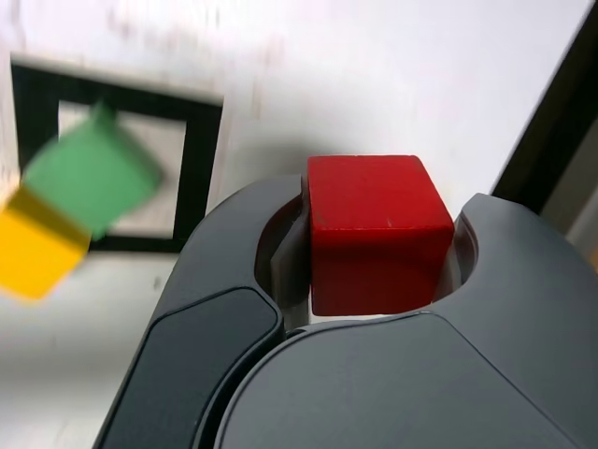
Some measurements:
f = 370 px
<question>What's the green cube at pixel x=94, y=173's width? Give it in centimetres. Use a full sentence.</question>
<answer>From the image, the width of the green cube at pixel x=94, y=173 is estimated at 5.2 centimetres.</answer>
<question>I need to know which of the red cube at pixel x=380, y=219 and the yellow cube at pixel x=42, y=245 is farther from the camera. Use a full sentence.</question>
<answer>Between the yellow cube at pixel x=42, y=245 and the red cube at pixel x=380, y=219, the one that lies farther from the camera is the yellow cube.</answer>
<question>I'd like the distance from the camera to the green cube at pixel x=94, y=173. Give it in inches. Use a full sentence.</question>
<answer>The estimated depth of the green cube at pixel x=94, y=173 from the camera is 7.0 inches.</answer>
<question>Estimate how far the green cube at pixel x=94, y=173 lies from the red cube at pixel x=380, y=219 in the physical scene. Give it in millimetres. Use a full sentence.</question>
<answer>The distance from the red cube at pixel x=380, y=219 to the green cube at pixel x=94, y=173 is 147 millimetres.</answer>
